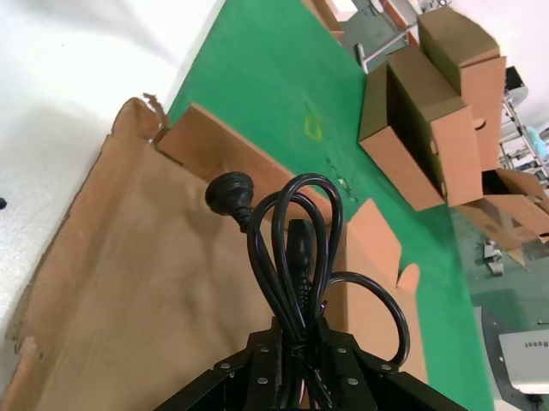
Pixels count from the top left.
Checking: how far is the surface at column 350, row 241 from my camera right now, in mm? roughly 323 mm
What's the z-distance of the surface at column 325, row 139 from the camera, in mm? roughly 469 mm
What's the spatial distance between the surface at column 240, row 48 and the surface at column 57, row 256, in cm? roughly 33.9 cm
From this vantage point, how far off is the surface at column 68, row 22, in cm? roughly 26.7 cm
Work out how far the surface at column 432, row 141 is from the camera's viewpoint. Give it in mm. roughly 468 mm
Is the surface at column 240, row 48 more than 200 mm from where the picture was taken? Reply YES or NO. YES
